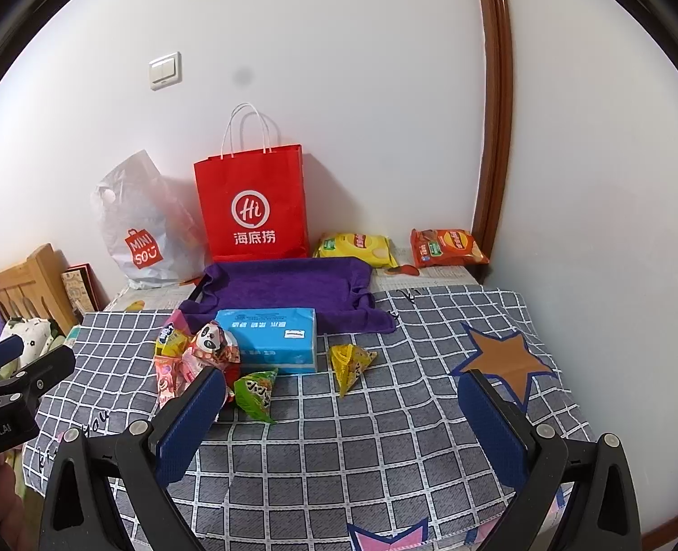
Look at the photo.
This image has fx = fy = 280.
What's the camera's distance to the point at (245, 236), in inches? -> roughly 23.0 inches
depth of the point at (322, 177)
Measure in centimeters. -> roughly 63.3 centimeters
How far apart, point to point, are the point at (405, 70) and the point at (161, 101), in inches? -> roughly 23.0 inches
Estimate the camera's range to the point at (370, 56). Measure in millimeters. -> roughly 479 millimeters
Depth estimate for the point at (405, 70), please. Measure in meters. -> roughly 0.498 meters
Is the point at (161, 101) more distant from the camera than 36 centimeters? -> yep
